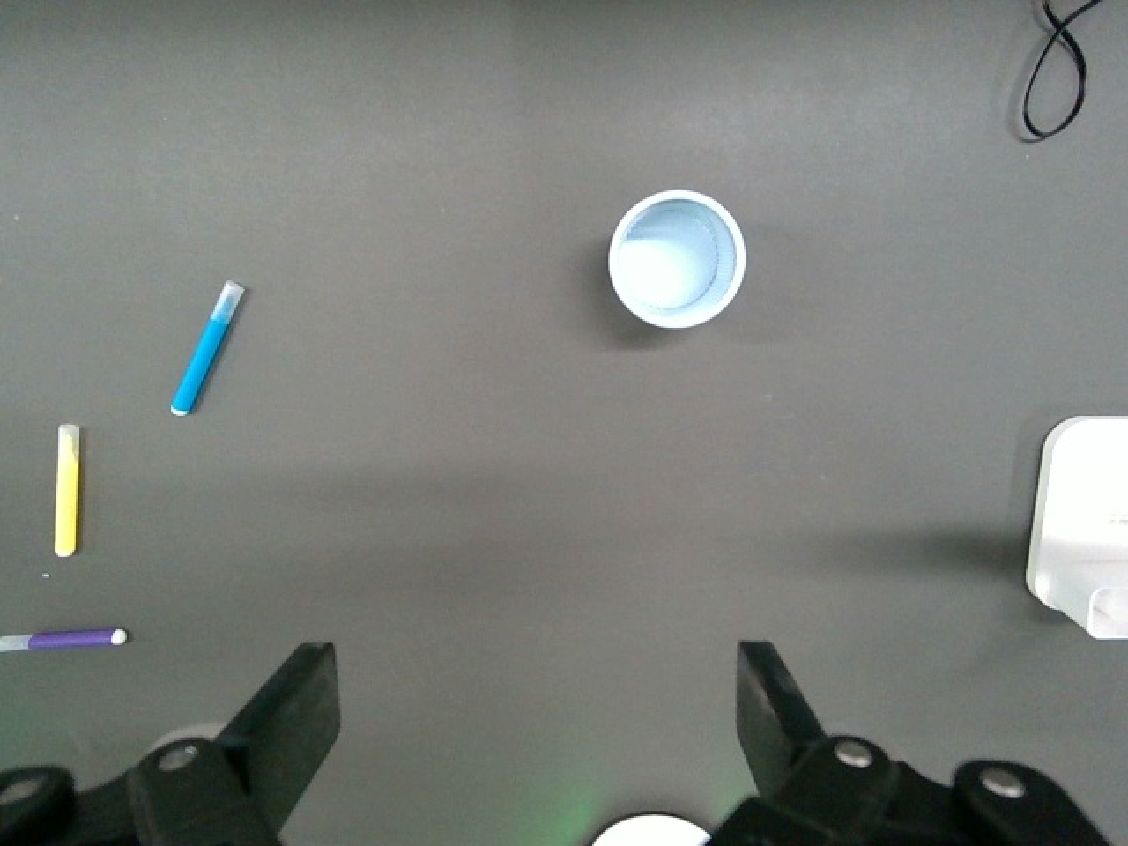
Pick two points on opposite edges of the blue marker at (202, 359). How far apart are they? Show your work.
Real size: about 13.2 cm
Opposite edges: (178, 414), (236, 283)
Apparent size = sqrt((236 - 178)^2 + (414 - 283)^2) = 143 px
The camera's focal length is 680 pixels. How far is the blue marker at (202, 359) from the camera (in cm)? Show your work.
Depth = focal length * real size / apparent size = 680 * 13.2 / 143 = 62.8 cm
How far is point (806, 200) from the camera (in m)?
0.53
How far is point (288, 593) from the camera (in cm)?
65.8
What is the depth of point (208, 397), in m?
0.62
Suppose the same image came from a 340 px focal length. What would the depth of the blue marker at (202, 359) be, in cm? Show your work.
Depth = focal length * real size / apparent size = 340 * 13.2 / 143 = 31.4 cm
